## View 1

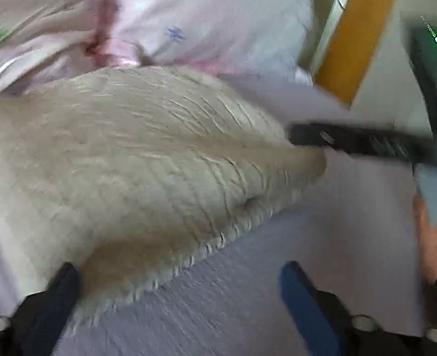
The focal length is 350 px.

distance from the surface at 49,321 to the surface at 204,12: 44.7 centimeters
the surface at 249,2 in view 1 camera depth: 43.8 centimeters
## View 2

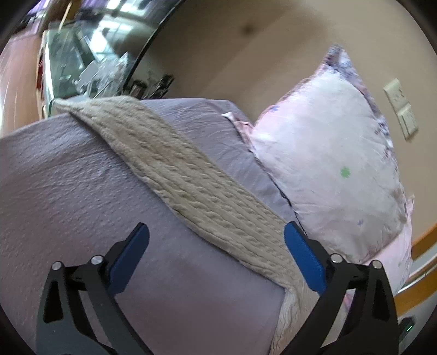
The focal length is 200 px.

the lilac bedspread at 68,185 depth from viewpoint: 11.4 centimeters
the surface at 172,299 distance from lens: 12.8 centimeters
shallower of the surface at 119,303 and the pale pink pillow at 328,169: The surface at 119,303
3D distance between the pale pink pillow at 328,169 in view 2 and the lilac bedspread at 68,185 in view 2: 40.4 centimeters
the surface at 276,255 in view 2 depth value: 25.8 centimeters
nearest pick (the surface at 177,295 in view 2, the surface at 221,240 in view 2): The surface at 177,295 in view 2
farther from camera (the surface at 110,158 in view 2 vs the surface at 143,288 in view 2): The surface at 110,158 in view 2
